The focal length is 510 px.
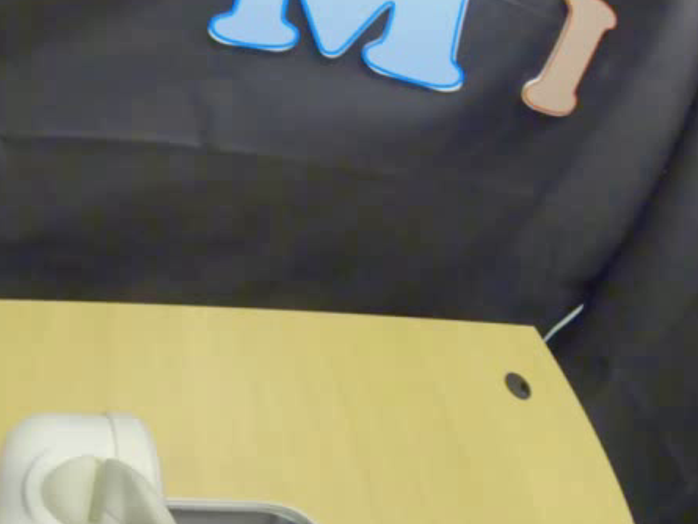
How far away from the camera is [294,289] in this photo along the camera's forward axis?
1087 mm

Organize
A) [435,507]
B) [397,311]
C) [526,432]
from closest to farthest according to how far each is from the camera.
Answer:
[435,507]
[526,432]
[397,311]

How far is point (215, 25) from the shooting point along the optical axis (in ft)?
2.381

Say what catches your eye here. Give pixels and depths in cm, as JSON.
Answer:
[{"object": "wooden table", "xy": [245, 407], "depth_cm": 67.2}]

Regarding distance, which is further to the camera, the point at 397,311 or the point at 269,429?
the point at 397,311

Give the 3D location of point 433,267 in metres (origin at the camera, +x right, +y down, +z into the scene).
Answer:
(0.198, 0.008, 1.159)

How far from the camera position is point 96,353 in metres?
0.640

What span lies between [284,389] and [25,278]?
58.6cm

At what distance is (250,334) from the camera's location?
80.4 cm

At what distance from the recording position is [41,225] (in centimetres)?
80.2

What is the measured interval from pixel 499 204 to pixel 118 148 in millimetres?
790

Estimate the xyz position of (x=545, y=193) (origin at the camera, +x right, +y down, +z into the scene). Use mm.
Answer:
(467, -194, 1109)

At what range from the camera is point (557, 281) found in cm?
129.0

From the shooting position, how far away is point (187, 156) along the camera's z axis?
0.840m

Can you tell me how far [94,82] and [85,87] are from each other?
18 millimetres

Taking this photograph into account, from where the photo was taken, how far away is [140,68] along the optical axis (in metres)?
0.723

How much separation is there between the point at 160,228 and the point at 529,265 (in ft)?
2.901
